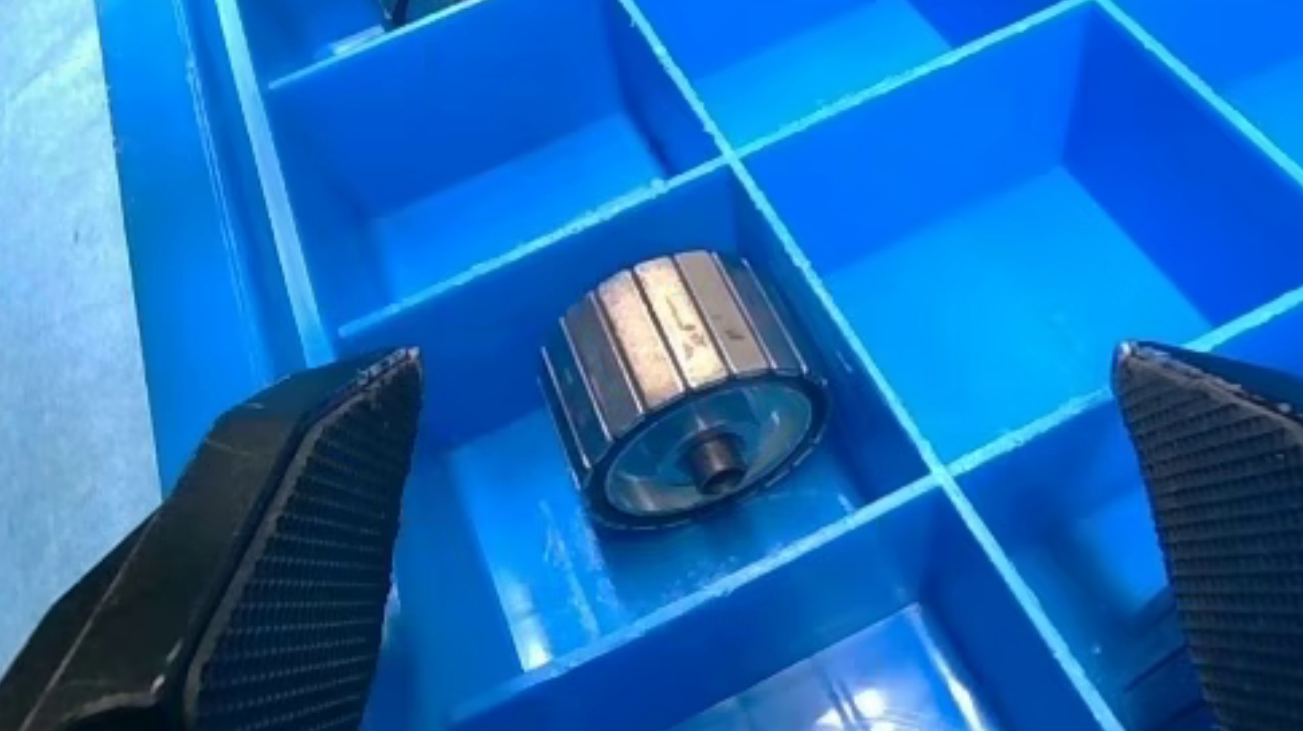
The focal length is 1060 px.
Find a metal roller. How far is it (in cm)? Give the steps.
Pixel: (689, 396)
Endpoints: (562, 431), (802, 336)
Apparent size = sqrt((802 - 562)^2 + (431 - 336)^2) = 258 px
Real size ≈ 3.2 cm
Depth = focal length * real size / apparent size = 1060 * 3.2 / 258 = 13.1 cm
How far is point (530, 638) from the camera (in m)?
0.14
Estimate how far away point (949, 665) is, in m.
0.13
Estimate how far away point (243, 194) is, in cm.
13.8
